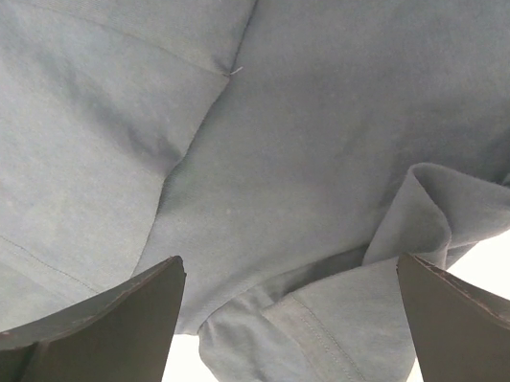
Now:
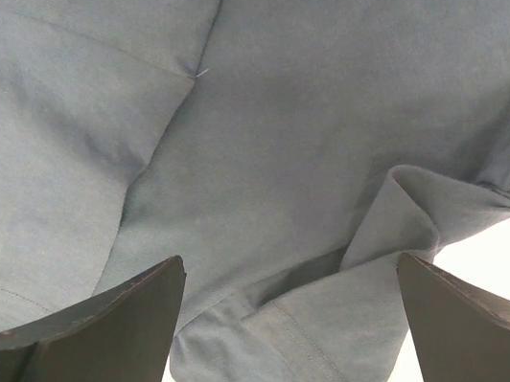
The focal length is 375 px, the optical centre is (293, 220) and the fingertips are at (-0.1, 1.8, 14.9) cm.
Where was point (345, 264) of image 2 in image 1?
[366, 260]
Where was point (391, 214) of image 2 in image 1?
[410, 212]
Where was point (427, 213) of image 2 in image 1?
[443, 211]
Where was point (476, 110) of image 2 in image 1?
out of view
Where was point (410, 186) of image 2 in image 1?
[432, 184]
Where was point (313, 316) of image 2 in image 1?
[331, 310]
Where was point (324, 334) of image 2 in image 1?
[341, 329]
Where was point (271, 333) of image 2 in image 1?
[290, 324]
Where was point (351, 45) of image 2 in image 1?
[382, 44]
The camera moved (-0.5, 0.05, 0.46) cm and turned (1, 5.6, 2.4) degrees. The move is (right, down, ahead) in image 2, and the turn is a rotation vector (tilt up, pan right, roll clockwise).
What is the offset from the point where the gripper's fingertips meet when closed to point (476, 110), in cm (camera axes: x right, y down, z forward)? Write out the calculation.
Match in image 1: out of view, so can't triangulate
Estimated depth ≈ 14.4 cm
Right of the camera = (x − centre x) × depth / focal length = (476 − 293) × 14.4 / 375 = 7.0 cm
Down from the camera = (y − centre y) × depth / focal length = (110 − 220) × 14.4 / 375 = -4.2 cm
Offset = (right, down, depth) − fingertips = (7.0, -4.2, 14.4) − (-0.1, 1.8, 14.9) = (7.1, -6.0, -0.5) cm
Would the fingertips close on that exact spot? no
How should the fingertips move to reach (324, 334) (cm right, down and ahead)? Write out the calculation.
Match in image 1: (341, 329)
Lens distortion: small, but the parallax is too slight for a reliable depth
Estimated depth ≈ 18.3 cm
Right of the camera = (x − centre x) × depth / focal length = (324 − 293) × 18.3 / 375 = 1.5 cm
Down from the camera = (y − centre y) × depth / focal length = (334 − 220) × 18.3 / 375 = 5.6 cm
Offset = (right, down, depth) − fingertips = (1.5, 5.6, 18.3) − (-0.1, 1.8, 14.9) = (1.6, 3.8, 3.4) cm
Would the fingertips close on that exact spot? no
